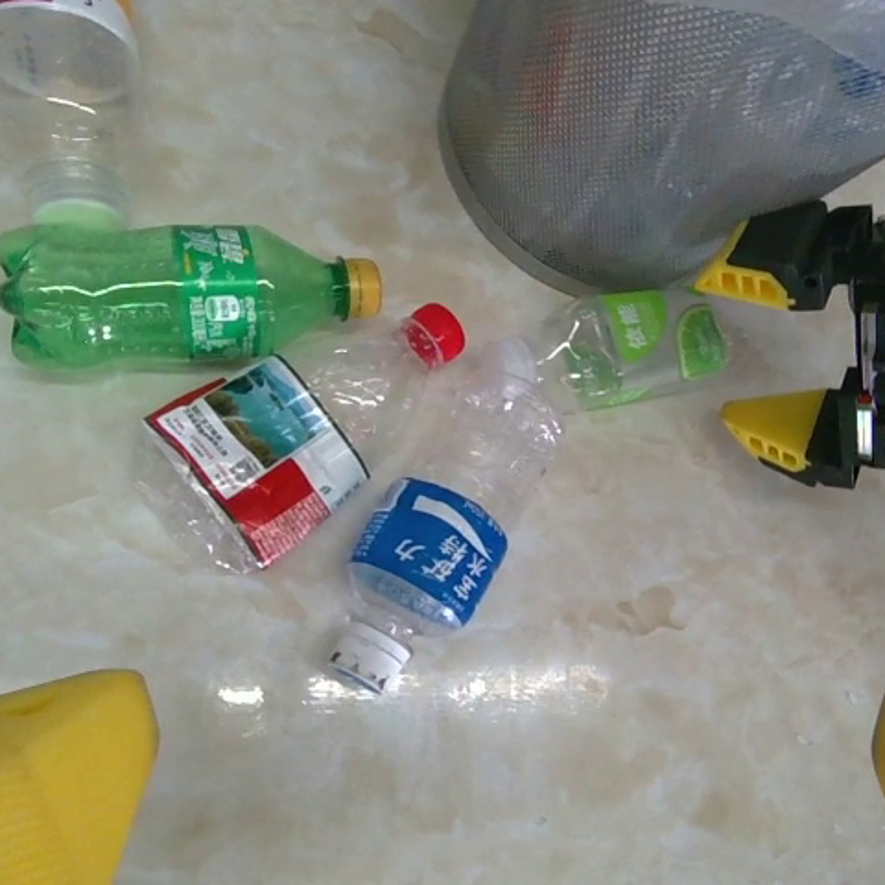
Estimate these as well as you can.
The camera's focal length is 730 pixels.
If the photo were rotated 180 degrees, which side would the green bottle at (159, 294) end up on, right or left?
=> right
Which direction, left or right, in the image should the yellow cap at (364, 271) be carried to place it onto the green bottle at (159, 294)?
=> left
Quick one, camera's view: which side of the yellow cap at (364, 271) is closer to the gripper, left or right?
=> right
